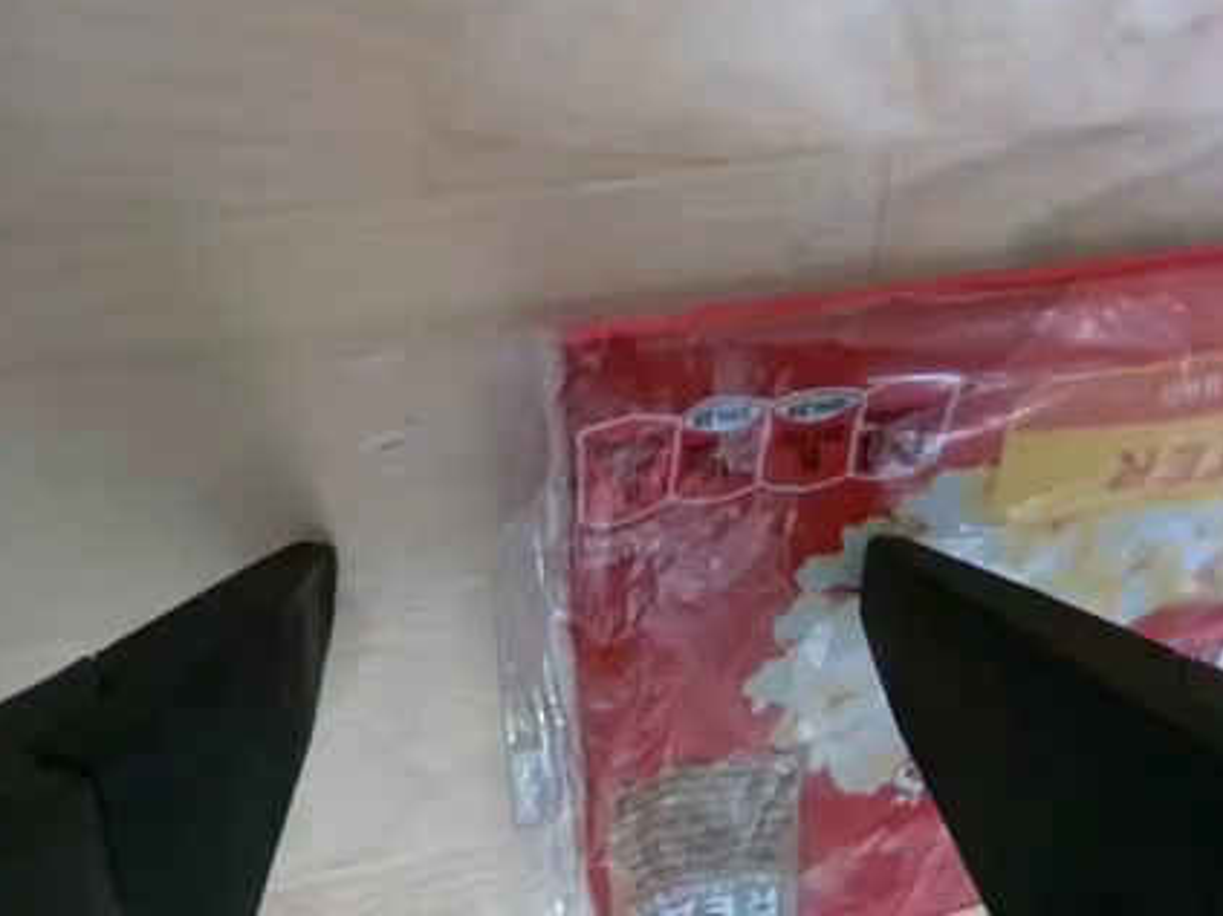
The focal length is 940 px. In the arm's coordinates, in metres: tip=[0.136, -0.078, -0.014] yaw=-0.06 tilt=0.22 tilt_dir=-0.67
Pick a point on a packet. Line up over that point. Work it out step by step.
Packet: pixel (961, 481)
Spot straight below the gripper: (591, 568)
Gap right in the image ≈ 0.041 m
Gap up in the image ≈ 0.012 m
Image right, in the arm's axes = (cos(yaw), sin(yaw)) = (cos(-0.06), sin(-0.06)) = (0.998, -0.060)
Image up, in the arm's axes = (-sin(yaw), cos(yaw)) = (0.060, 0.998)
Move = gap right × image right + gap up × image up = 0.041 × (0.998, -0.060) + 0.012 × (0.060, 0.998) = (0.042, 0.010) m
Goal = tip + move = (0.136, -0.078) + (0.042, 0.010) = (0.178, -0.068) m
Length of the move = √(0.042² + 0.010²) = 0.043 m
Already lined up (within 0.02 m)? 0.043 ≥ 0.02, so no
